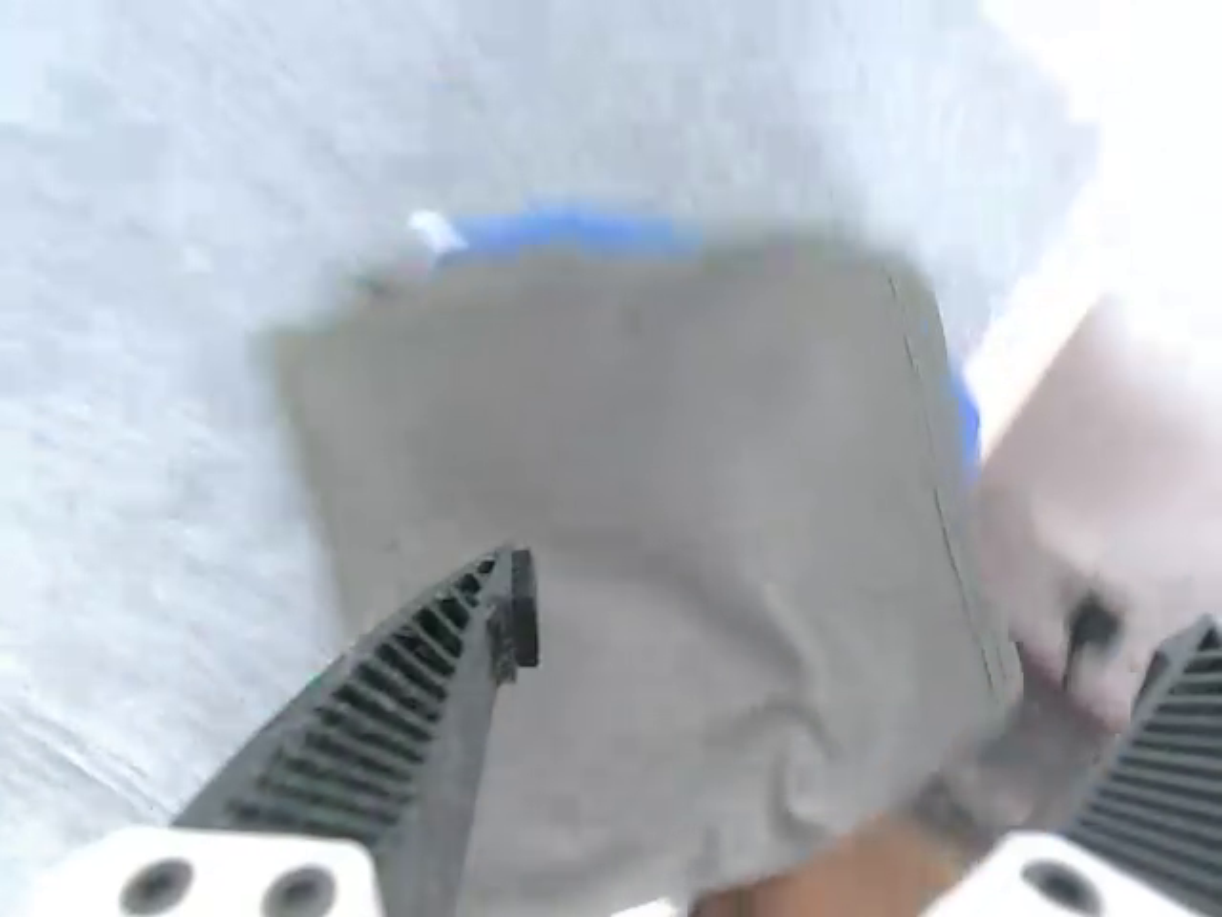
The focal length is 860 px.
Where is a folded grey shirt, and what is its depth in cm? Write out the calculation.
Position in the image: (648, 554)
Edge pixels: (582, 247), (736, 880)
Apparent size = √((736 − 582)² + (880 − 247)²) = 651 px
Real size ≈ 22.1 cm
Distance = focal length × real size / apparent size = 860 × 22.1 / 651 = 29.2 cm
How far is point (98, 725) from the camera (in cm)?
28.5
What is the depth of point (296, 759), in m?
0.09
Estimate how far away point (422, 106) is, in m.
0.30
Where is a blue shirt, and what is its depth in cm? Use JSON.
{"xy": [554, 232], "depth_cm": 30.3}
